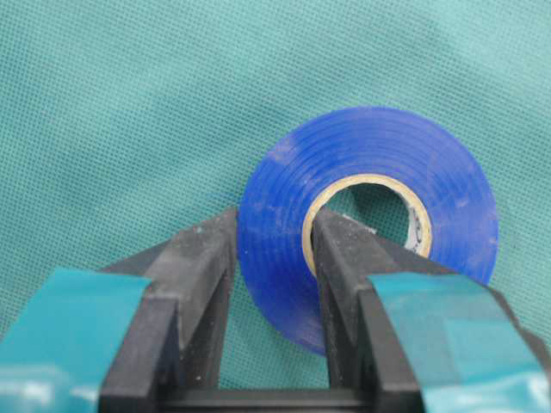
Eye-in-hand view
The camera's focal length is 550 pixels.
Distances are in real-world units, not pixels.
(1) What distance is there between point (141, 171) and point (250, 197)? Roughly is fine.
Solution: 48 millimetres
(2) How far back from the lens is point (386, 232)? Roughly is fine.
Solution: 173 millimetres
(3) I'd like the distance from the camera to point (141, 171). Roughly is fine.
Solution: 176 millimetres
(4) Find the distance between point (537, 74) and the camera. Roughly is fine.
Solution: 165 millimetres
(5) For this image, is point (349, 188) less than 300 millimetres away from the camera?
Solution: Yes
(6) depth check: point (39, 107) vs point (373, 148), which is farther
Solution: Point (39, 107)
(7) Can you measure point (39, 107) to point (537, 74)? Roughly is fine.
Solution: 155 millimetres
(8) Find the depth of point (250, 197). Roughly is fine.
Solution: 145 millimetres
